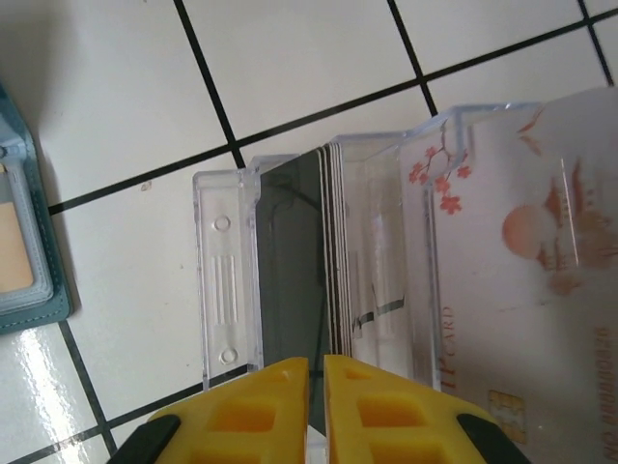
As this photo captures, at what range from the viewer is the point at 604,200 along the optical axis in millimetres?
78

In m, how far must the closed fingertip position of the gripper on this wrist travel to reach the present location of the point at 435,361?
0.038

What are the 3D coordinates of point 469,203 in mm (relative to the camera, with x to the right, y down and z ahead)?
(42, -9, 100)

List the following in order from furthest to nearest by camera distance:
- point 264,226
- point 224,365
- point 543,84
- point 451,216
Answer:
1. point 543,84
2. point 224,365
3. point 264,226
4. point 451,216

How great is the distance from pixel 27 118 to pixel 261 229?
124 millimetres

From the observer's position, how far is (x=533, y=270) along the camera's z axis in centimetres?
8.9

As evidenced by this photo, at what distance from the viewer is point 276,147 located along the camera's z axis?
0.183 metres

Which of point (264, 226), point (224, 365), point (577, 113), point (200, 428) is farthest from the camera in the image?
point (224, 365)

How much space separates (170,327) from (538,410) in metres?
0.146

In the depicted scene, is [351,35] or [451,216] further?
[351,35]

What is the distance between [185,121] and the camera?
179 mm

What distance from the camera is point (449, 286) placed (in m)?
0.106

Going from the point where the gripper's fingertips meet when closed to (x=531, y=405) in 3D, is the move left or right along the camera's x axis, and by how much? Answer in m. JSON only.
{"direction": "right", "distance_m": 0.051}

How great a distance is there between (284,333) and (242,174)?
0.274 feet

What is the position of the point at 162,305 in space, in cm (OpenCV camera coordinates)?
(-6.7, 3.2, 17.5)

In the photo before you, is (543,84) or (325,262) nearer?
(325,262)

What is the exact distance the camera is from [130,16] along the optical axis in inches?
6.98

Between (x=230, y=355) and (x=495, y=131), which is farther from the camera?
(x=230, y=355)

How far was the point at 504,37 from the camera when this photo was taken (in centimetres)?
19.7

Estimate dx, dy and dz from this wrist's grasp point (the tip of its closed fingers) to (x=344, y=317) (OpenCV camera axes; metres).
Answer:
(0.008, -0.012, 0.012)

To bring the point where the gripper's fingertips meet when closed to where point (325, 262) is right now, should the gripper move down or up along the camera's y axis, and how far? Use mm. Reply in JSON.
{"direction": "up", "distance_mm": 27}

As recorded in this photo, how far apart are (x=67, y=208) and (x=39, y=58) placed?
70mm

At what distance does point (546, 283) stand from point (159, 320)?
0.504 ft

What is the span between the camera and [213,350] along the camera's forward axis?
0.176 m

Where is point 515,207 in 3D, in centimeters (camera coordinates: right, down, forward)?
(5.0, -0.7, 9.1)

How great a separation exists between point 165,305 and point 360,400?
0.131 m

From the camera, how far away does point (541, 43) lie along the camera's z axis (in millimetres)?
199
